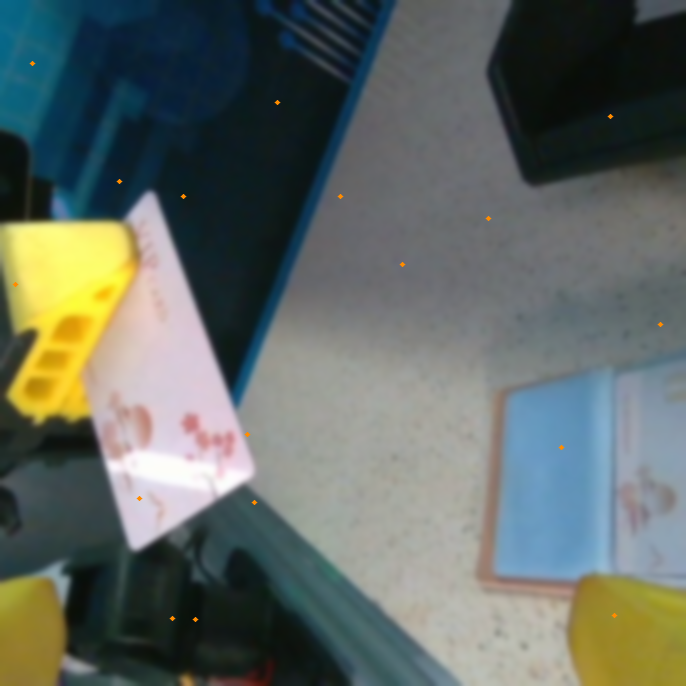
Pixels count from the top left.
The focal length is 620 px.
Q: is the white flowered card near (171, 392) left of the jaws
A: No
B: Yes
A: B
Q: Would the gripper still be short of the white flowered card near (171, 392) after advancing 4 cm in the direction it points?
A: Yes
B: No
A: A
